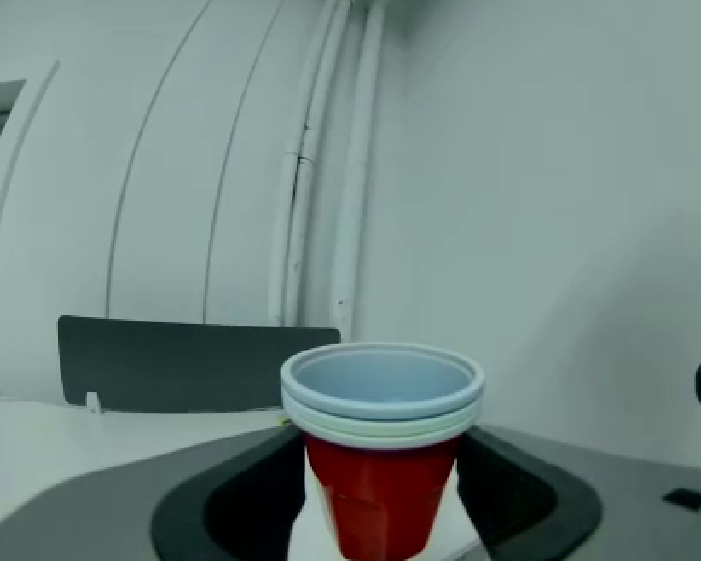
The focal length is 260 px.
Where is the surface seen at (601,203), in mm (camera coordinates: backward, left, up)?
(-400, -532, 184)

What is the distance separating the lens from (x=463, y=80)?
2.699ft

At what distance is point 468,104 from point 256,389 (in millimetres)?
1190

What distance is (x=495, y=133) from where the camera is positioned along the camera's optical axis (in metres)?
0.681

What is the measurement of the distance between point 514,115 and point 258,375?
108.5cm

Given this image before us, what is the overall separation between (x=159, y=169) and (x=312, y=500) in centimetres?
98.4

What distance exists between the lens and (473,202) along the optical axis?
0.743 m

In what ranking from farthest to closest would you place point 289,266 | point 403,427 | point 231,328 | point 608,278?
1. point 289,266
2. point 231,328
3. point 608,278
4. point 403,427

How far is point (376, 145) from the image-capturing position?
1.074 meters

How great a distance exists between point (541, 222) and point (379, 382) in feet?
2.157

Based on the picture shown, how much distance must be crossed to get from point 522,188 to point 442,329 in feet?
1.612

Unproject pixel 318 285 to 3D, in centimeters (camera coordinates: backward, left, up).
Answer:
(-92.9, 11.7, -1.8)

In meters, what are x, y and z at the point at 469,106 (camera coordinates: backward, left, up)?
(-0.787, -0.409, 0.642)

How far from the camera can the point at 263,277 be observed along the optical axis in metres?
0.842

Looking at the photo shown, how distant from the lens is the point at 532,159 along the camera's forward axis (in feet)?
1.848

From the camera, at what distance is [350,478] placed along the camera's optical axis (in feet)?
0.216

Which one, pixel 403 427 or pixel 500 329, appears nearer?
pixel 403 427

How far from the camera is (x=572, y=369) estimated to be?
415 mm

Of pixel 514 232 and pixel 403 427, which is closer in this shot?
pixel 403 427

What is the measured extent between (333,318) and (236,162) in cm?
61.9

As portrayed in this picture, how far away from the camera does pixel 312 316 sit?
2.997 ft

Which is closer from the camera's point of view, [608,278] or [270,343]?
[608,278]

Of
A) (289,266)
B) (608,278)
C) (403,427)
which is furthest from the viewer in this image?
(289,266)
